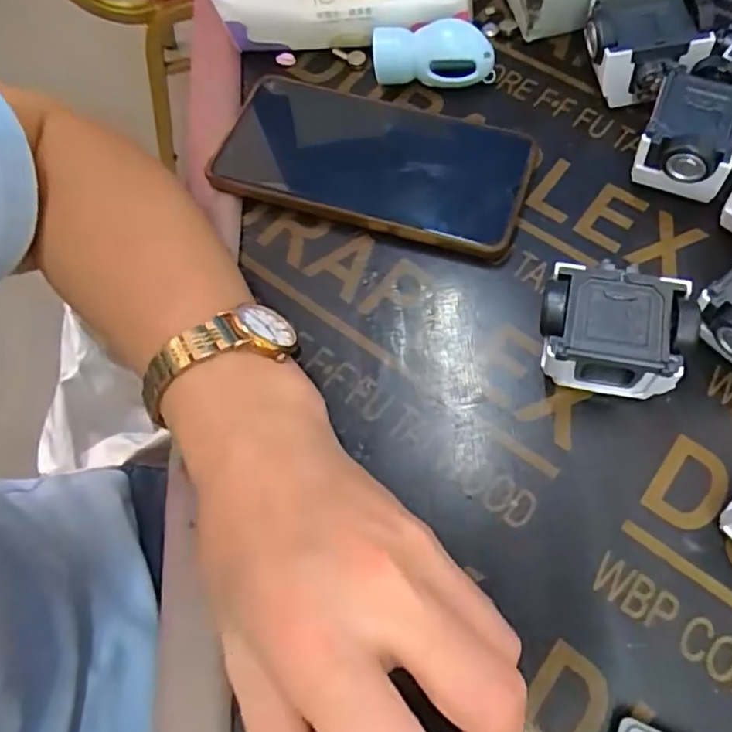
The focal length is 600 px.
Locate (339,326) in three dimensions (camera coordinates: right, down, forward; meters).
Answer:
(-0.010, -0.021, 0.298)

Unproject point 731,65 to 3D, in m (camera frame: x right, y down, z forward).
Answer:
(0.177, -0.146, 0.253)

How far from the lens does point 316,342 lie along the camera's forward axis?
29.6 centimetres

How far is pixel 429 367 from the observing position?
27.9 centimetres

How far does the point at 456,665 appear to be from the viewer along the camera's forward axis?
0.554 ft

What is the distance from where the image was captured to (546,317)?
0.233 meters

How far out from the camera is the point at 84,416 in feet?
2.222

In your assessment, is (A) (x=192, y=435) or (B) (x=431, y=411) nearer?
(A) (x=192, y=435)

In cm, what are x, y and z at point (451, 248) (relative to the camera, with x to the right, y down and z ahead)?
(4.5, -6.0, 29.3)

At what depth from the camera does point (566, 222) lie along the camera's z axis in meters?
0.290

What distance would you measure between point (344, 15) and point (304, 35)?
3.1 cm

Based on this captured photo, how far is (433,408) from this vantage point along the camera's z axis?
272 mm

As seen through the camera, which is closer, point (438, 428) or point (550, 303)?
point (550, 303)

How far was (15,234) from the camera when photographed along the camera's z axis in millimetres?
279

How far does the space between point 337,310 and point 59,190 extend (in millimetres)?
133

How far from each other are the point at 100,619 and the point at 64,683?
38mm

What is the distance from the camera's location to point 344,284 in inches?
12.05

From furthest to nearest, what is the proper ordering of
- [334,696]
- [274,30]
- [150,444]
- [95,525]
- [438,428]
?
[150,444] → [95,525] → [274,30] → [438,428] → [334,696]

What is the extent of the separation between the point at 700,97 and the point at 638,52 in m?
0.039

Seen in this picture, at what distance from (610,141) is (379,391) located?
7.27 inches

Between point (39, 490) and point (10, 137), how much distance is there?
284 millimetres

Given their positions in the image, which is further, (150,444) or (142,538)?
(150,444)

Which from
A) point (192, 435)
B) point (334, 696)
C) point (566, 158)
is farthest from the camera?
point (566, 158)
